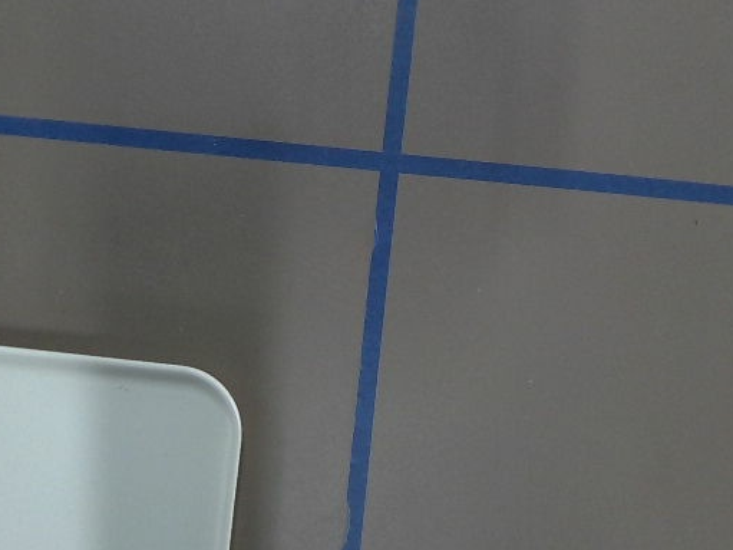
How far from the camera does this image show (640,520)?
1.188 ft

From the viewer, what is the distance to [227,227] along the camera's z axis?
349mm

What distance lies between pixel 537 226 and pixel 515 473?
13.3cm

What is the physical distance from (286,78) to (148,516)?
24.3 cm

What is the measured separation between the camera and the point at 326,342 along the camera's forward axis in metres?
0.353

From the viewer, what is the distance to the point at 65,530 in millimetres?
349

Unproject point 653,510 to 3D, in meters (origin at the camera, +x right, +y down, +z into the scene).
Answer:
(0.155, 0.128, 0.362)

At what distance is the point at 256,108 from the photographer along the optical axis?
346 mm

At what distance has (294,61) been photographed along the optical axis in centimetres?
34.6

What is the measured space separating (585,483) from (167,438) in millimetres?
226

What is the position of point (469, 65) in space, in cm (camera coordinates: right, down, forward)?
(5.4, -11.0, 34.9)

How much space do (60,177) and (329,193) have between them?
0.141m

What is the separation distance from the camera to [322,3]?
345 mm

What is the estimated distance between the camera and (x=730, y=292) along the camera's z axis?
359 mm

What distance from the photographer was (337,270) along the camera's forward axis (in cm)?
35.1

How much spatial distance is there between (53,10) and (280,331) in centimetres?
20.5

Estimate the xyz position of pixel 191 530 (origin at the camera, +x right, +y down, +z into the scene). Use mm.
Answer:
(-93, 136, 351)

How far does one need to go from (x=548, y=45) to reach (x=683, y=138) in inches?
3.43
